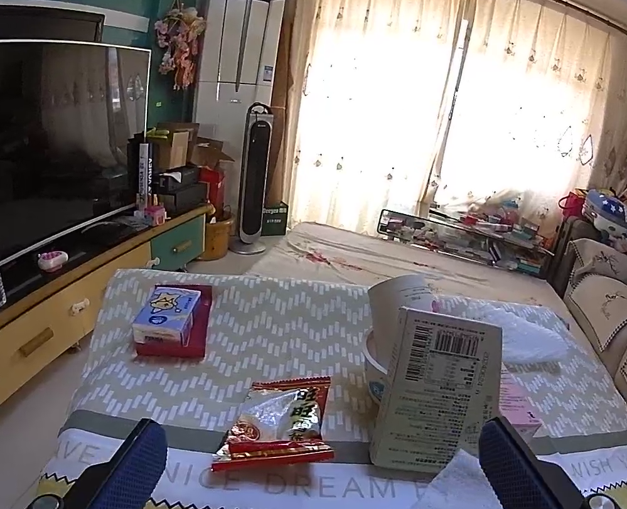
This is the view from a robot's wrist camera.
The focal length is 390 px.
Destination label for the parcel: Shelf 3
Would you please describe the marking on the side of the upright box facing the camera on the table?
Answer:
It has a barcode near the top, with lines of small printed text.
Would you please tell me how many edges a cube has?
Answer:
A cube has twelve edges.
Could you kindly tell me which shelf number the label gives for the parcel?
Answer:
Shelf 3
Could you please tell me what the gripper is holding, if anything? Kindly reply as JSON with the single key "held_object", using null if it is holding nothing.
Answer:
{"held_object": null}
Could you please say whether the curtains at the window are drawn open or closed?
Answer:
Drawn closed
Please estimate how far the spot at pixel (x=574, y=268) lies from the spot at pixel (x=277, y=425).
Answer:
2.37 m
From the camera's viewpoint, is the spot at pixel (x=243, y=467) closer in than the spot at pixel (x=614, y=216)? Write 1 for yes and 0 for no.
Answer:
1
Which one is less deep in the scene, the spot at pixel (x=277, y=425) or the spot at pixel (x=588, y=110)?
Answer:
The spot at pixel (x=277, y=425)
